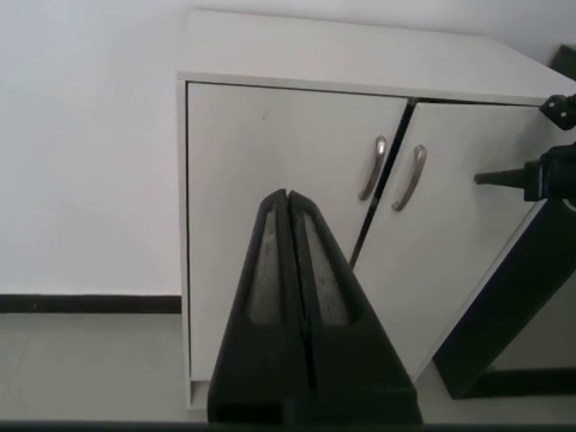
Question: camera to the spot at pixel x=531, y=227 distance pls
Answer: 71.6 cm

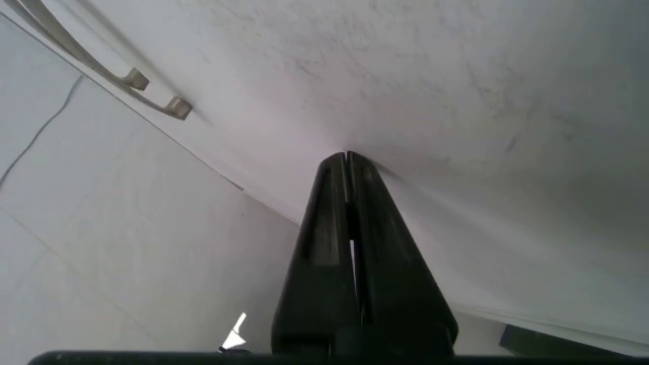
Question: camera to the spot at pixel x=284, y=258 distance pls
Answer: 87.2 cm

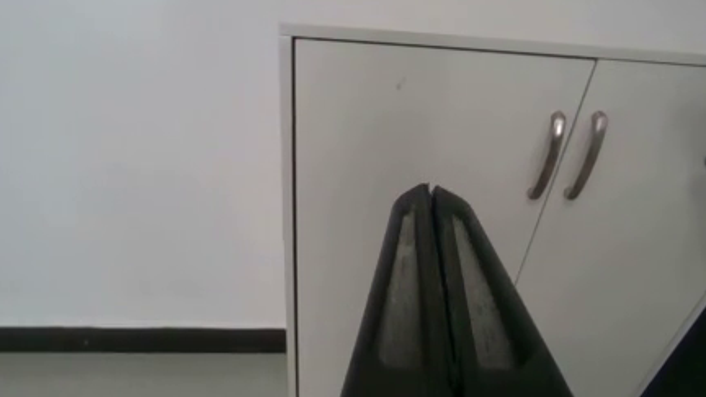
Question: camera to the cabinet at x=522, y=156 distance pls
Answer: 43.3 cm

